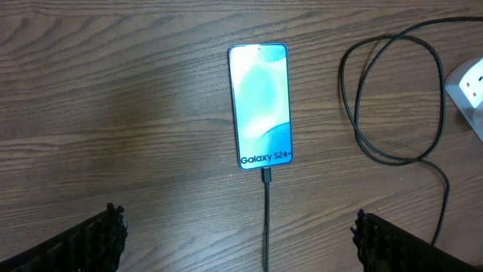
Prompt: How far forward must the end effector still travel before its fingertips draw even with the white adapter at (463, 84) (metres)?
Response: Roughly 0.294 metres ahead of the tips.

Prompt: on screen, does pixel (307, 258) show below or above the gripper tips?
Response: In the picture, pixel (307, 258) is below the gripper tips.

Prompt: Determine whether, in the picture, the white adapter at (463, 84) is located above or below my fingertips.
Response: In the picture, the white adapter at (463, 84) is above the fingertips.

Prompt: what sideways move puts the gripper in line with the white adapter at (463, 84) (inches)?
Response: It comes to 13.2 inches to the right.

